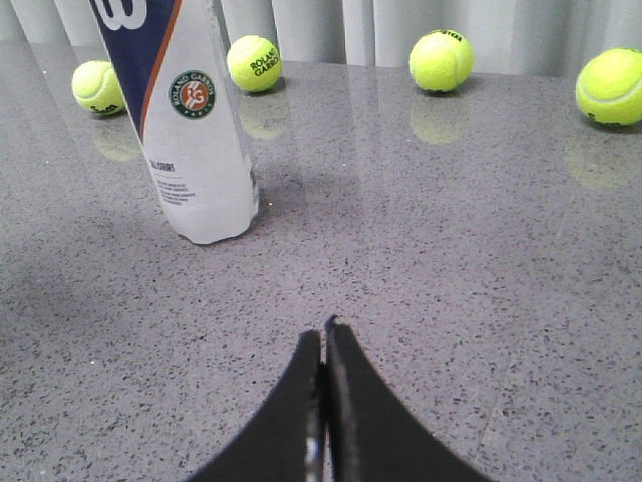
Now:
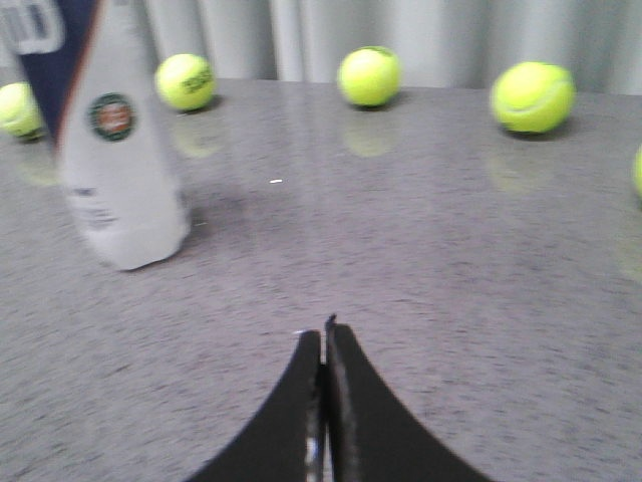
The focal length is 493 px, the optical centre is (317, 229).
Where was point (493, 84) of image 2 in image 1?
[576, 72]
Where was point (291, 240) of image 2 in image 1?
[362, 224]
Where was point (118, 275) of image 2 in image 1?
[195, 249]
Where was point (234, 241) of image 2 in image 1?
[304, 222]
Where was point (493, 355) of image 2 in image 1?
[577, 355]
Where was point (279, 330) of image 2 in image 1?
[351, 314]
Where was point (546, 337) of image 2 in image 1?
[635, 340]
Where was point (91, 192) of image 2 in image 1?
[171, 167]
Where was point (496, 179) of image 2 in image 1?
[578, 172]
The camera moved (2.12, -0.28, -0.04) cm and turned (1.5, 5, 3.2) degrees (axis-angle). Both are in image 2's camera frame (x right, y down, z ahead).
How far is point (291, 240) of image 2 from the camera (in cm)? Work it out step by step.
Match in image 1: (362, 224)
Lens distortion: small
Corrected for the turn = (362, 224) rotated by (-1.5, -5, -3.2) degrees = (319, 236)
Parallax in x = 319 - 291 = 28 px
Pixels from centre = 319 - 317 = 2 px
Depth = (focal length · move right - pixels from centre · move ahead) / parallax = (493 · 2.12 - 2 · (-0.04)) / 28 = (1045.16 - (-0.08)) / 28 = 1045.24 / 28 = 37.3 cm
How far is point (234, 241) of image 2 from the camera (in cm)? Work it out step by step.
Match in image 1: (304, 222)
Lens distortion: small
Corrected for the turn = (304, 222) rotated by (-1.5, -5, -3.2) degrees = (261, 237)
Parallax in x = 261 - 234 = 27 px
Pixels from centre = 261 - 317 = -56 px
Depth = (focal length · move right - pixels from centre · move ahead) / parallax = (493 · 2.12 - (-56) · (-0.04)) / 27 = (1045.16 - 2.24) / 27 = 1042.92 / 27 = 38.6 cm
